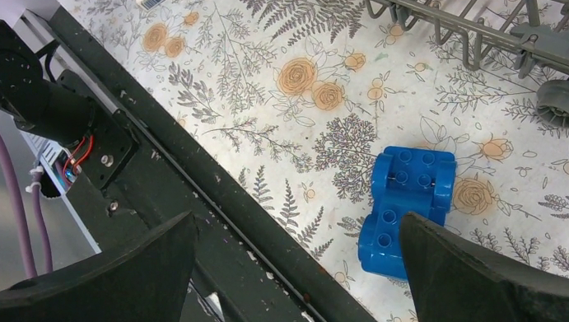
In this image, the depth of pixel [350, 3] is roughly 34 centimeters.
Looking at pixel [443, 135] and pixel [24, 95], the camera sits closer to pixel [443, 135].
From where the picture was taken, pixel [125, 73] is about 47 centimeters away.
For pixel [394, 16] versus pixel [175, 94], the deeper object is pixel [175, 94].
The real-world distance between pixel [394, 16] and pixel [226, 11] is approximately 23 centimeters.
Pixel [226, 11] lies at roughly 41 centimeters from the camera.
